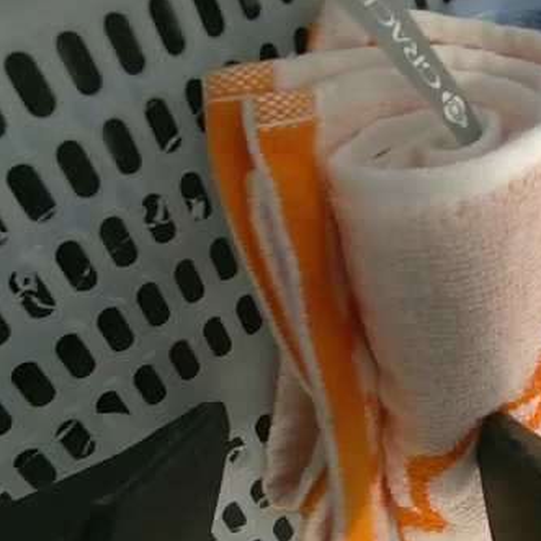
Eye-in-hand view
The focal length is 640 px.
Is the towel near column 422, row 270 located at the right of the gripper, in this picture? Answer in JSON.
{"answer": true}
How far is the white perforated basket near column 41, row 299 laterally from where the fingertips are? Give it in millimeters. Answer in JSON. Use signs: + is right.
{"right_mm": -56}
